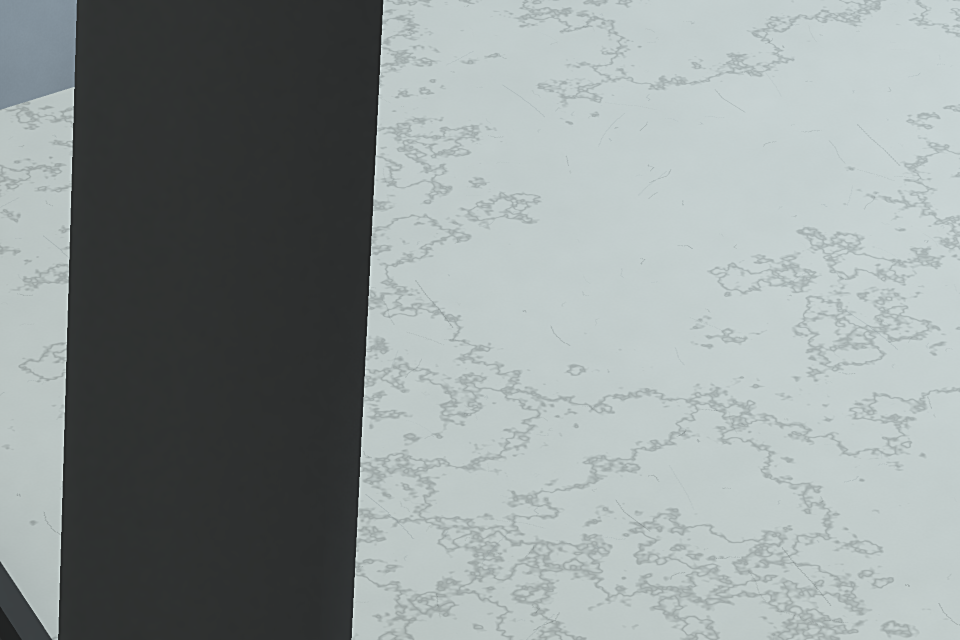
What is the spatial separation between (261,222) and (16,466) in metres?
0.522

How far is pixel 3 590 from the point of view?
3.916ft

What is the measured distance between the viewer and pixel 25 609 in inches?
46.68

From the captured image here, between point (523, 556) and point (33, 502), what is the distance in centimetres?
14.8

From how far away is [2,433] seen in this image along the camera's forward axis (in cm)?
129.3

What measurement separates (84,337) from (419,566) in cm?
45.5

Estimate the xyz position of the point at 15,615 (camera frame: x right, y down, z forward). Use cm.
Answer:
(-13.0, 8.3, 118.3)

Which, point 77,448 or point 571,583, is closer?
point 77,448

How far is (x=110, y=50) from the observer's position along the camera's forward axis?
2.521 ft

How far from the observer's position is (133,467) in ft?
2.573

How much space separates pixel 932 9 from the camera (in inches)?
60.92

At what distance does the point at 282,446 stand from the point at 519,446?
1.673 ft

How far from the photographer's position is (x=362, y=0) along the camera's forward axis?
2.531ft

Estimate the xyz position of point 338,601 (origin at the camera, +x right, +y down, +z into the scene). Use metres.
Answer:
(-0.027, 0.054, 0.806)

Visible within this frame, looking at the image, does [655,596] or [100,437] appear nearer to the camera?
[100,437]

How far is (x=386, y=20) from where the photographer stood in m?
1.534

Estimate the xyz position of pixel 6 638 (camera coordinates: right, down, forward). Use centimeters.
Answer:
(-13.3, 9.0, 118.8)

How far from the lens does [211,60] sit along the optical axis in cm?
76.0

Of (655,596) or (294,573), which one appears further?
(655,596)

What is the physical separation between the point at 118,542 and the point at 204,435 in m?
0.029

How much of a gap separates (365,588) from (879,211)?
280mm
